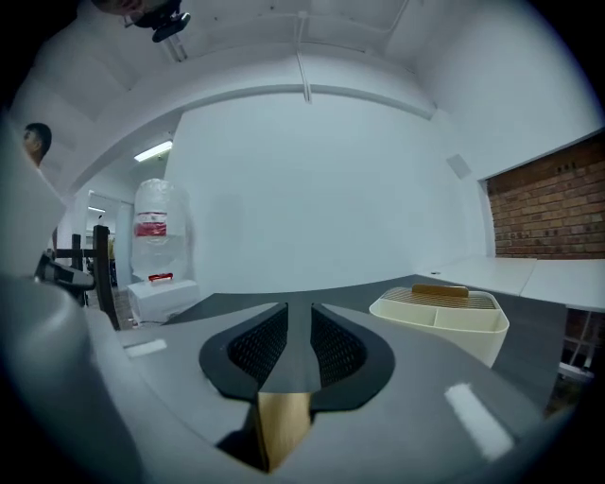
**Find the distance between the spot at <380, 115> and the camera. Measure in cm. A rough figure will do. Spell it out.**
seventy-seven centimetres

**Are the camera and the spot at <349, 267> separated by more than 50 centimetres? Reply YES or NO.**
YES

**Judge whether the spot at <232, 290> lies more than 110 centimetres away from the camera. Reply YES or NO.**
NO

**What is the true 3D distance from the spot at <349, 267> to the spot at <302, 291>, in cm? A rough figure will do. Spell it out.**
twenty-seven centimetres

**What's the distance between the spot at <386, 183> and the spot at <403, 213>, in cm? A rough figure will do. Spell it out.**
twenty centimetres

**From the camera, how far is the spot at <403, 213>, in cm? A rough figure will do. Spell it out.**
seventy-three centimetres

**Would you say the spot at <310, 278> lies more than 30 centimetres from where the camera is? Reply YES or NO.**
YES

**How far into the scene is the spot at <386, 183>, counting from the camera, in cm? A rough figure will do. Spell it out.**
seventy-four centimetres

